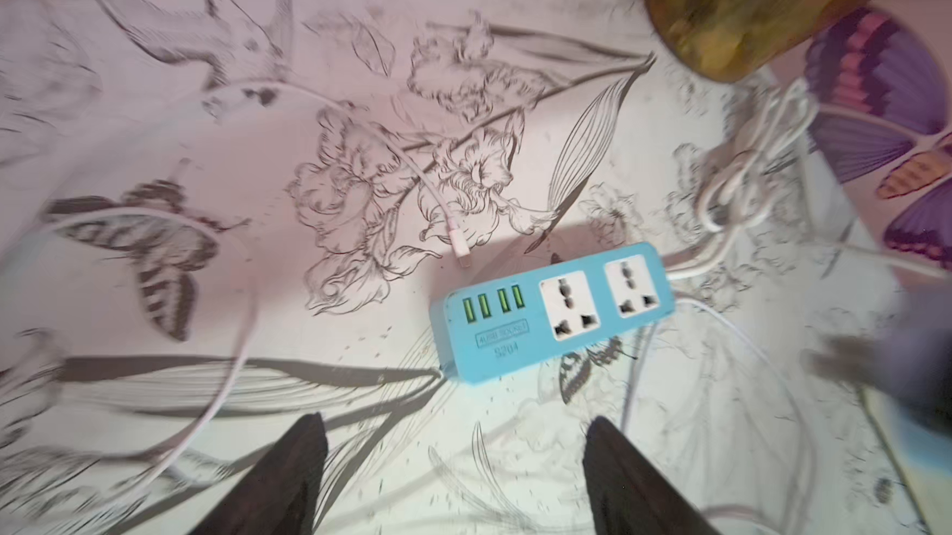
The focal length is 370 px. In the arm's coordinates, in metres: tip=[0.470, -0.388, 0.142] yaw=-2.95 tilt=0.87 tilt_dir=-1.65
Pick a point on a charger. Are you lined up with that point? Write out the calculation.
Charger: at (504, 323)
Where the gripper would land, going straight down: (392, 405)
Gap right in the picture ≈ 0.056 m
Gap up in the picture ≈ 0.040 m
Picture right, in the arm's axes = (cos(yaw), sin(yaw)) = (cos(-2.95), sin(-2.95)) = (-0.982, -0.190)
Picture up, in the arm's axes = (-sin(yaw), cos(yaw)) = (0.190, -0.982)
Move = gap right × picture right + gap up × picture up = 0.056 × (-0.982, -0.190) + 0.040 × (0.190, -0.982) = (-0.047, -0.050) m
Goal = tip + move = (0.470, -0.388) + (-0.047, -0.050) = (0.423, -0.438) m
Length of the move = √((-0.047)² + (-0.050)²) = 0.069 m
Lined up (within 0.02 m)? 0.069 ≥ 0.02, so no
